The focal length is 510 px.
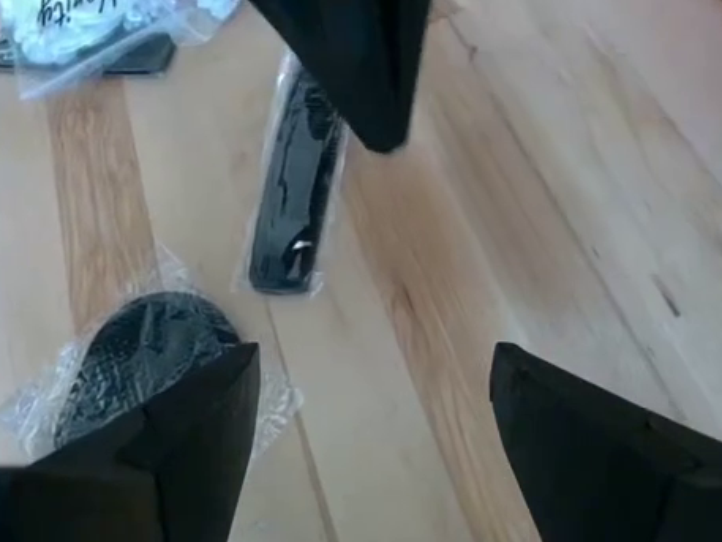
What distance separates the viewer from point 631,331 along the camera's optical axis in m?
0.183

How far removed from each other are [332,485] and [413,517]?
3.0cm

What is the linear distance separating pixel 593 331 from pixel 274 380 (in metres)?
0.118

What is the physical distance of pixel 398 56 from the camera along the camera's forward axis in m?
0.140

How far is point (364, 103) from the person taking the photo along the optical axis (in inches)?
5.75

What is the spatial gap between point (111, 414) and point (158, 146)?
129 mm

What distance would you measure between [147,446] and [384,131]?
117 millimetres

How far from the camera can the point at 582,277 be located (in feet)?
0.630

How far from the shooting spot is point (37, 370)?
21.5 centimetres

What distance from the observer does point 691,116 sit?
206 millimetres

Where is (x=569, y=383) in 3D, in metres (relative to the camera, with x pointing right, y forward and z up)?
(0.034, 0.087, -0.019)

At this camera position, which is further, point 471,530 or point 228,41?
point 228,41

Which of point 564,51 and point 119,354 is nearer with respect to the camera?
point 119,354

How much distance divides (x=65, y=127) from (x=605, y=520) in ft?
0.954

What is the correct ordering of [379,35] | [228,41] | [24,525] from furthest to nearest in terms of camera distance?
1. [228,41]
2. [379,35]
3. [24,525]

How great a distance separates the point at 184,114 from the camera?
0.822 ft

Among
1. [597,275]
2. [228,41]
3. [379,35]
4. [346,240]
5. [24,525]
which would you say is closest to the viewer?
[24,525]

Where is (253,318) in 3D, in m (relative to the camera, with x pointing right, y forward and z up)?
(-0.044, 0.207, -0.019)

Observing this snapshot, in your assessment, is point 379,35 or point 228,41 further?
point 228,41

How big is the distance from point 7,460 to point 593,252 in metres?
0.250

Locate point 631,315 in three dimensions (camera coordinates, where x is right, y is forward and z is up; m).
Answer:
(0.094, 0.185, -0.016)

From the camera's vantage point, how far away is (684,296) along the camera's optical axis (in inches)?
7.25

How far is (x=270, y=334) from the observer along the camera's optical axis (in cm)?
20.4
